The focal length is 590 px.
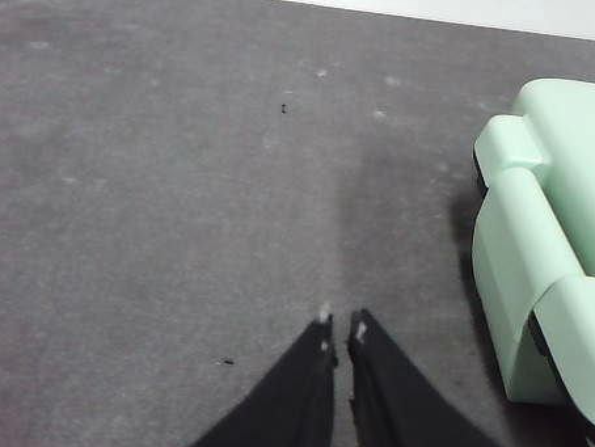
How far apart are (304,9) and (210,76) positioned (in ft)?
0.732

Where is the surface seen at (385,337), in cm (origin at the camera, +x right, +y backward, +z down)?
(1.5, -10.5, 2.0)

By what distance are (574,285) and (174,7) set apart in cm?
53.4

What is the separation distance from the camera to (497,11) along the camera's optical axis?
0.667m

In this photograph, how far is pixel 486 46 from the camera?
0.622 meters

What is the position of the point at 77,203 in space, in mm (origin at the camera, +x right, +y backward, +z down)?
(-120, -340, -11)

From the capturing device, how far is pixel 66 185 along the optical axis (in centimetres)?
35.2

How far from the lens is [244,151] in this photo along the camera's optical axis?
0.399m

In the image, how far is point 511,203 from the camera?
0.253 m

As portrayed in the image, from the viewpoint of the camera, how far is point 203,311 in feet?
0.933

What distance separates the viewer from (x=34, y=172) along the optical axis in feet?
1.182

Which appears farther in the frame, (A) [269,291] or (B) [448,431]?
(A) [269,291]

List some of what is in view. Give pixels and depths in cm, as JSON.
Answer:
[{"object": "desk", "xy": [113, 202], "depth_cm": 34.4}]

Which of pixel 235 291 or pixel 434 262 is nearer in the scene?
pixel 235 291

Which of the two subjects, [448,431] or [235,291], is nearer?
[448,431]

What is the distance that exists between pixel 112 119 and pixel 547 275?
0.311 m

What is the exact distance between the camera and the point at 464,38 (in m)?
0.634

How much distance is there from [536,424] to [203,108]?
0.309 m
